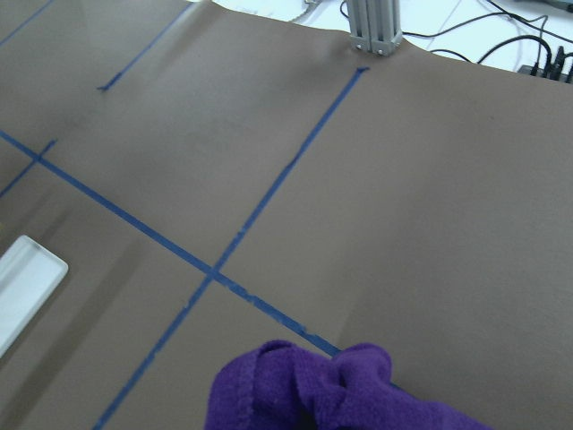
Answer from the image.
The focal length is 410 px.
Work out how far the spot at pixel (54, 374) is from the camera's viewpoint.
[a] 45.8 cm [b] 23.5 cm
[a] 45.8 cm
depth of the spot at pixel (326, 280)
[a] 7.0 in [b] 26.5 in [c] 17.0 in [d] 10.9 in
[c] 17.0 in
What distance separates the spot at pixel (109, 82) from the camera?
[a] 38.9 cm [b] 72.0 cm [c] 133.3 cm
[b] 72.0 cm
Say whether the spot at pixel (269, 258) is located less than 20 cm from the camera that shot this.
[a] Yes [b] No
[b] No
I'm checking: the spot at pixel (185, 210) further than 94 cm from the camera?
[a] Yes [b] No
[b] No
